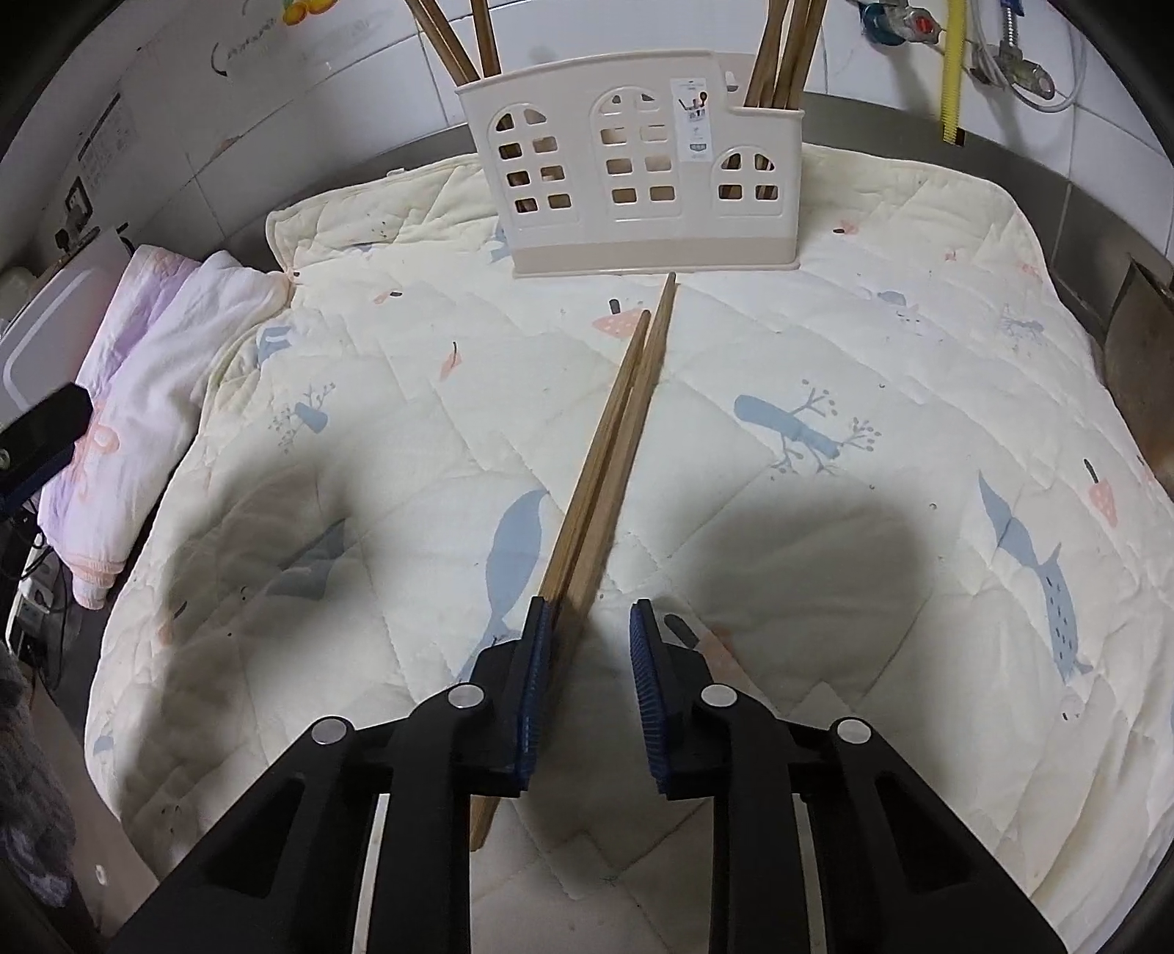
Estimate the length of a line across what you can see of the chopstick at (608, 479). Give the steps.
Actual size ~ 1.7 cm
Opposite edges: (582, 470), (625, 485)
Size in the image = sqrt((625 - 582)**2 + (485 - 470)**2) = 46 px
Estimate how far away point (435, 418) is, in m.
0.208
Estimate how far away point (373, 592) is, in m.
0.157
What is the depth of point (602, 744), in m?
0.112
